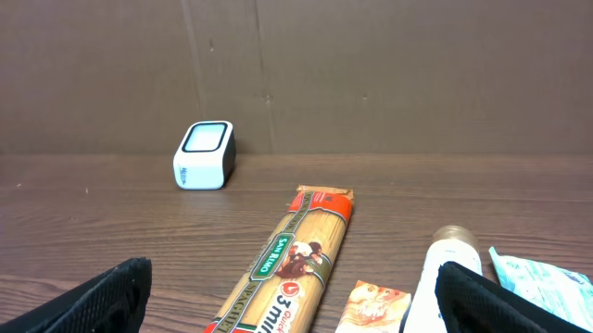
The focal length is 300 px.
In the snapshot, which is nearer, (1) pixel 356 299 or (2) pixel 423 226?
(1) pixel 356 299

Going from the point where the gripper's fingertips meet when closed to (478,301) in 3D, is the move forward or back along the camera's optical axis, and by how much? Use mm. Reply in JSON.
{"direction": "back", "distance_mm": 22}

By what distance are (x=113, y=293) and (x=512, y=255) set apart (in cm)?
40.4

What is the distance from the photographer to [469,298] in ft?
0.253

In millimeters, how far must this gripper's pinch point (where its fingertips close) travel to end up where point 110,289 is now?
50

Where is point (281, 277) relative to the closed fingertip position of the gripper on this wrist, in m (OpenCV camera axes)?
(-0.012, 0.074, 0.198)

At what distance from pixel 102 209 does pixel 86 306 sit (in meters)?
0.514

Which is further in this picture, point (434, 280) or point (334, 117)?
point (334, 117)

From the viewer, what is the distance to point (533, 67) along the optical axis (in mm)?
510

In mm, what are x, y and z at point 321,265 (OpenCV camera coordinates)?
(28, 103, 309)

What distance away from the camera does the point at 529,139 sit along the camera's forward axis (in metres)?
0.559

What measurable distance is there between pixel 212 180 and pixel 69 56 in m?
0.474

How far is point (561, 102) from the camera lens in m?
0.523

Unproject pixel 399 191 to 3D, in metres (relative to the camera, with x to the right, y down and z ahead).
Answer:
(0.171, 0.043, 0.486)

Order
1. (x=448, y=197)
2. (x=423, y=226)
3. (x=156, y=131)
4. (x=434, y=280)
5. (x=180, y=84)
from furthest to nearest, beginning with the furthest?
1. (x=156, y=131)
2. (x=180, y=84)
3. (x=448, y=197)
4. (x=423, y=226)
5. (x=434, y=280)

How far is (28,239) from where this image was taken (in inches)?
17.25

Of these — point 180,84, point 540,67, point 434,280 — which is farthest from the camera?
point 180,84

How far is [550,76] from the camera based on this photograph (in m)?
0.510

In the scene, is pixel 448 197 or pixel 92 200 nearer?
pixel 448 197

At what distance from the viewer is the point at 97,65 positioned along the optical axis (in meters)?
0.664

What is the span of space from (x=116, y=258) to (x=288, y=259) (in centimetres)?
23.7

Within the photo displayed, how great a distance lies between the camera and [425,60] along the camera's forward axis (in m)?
0.537

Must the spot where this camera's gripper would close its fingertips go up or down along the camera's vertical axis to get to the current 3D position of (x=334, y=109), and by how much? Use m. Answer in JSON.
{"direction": "up", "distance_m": 0.147}

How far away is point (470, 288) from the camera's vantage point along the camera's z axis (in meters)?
0.077

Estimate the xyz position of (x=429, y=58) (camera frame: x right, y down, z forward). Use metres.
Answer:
(0.243, -0.191, 0.535)

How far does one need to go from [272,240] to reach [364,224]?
0.136 m

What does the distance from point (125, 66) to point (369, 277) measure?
25.65 inches
